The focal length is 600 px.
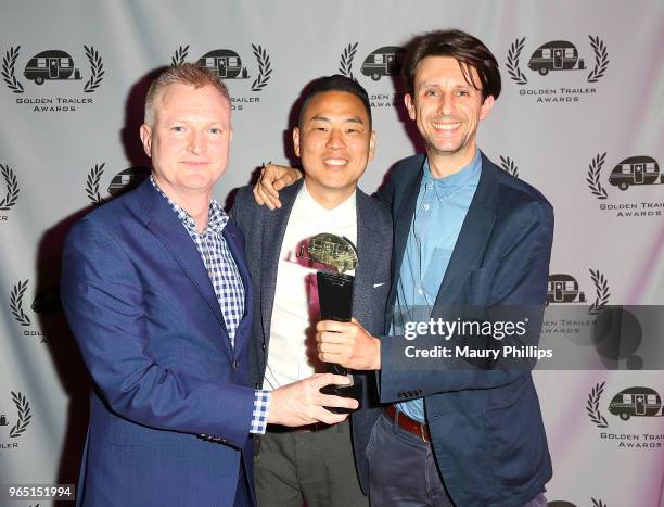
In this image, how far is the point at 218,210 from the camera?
2.25 metres

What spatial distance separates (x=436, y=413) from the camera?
2.27 metres

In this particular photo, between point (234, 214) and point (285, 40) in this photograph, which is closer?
point (234, 214)

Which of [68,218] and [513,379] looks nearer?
[513,379]

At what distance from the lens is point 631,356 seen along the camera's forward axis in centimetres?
350

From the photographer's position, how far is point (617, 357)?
3502 mm

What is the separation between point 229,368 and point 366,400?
32.4 inches

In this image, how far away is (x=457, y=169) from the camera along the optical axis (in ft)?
8.23

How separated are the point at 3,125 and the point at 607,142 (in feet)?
11.3

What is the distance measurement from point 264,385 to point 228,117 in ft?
3.65

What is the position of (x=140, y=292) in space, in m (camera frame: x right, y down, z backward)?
(-0.57, 0.12, -1.80)

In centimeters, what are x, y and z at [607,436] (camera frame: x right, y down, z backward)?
(163, 109, -355)

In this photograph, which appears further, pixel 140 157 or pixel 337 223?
pixel 140 157

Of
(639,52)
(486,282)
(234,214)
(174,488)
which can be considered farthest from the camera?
(639,52)

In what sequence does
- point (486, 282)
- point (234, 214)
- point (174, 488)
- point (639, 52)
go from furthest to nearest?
point (639, 52) → point (234, 214) → point (486, 282) → point (174, 488)

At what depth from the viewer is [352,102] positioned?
8.35 ft

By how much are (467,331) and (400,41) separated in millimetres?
1866

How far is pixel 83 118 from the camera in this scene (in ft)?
11.3

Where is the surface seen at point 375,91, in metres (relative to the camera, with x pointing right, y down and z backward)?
(0.25, -0.92, -3.40)

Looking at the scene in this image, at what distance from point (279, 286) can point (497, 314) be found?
88 cm

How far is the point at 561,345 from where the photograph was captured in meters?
3.53

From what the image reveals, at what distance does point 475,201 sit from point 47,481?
3.09 meters

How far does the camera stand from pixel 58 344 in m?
3.56
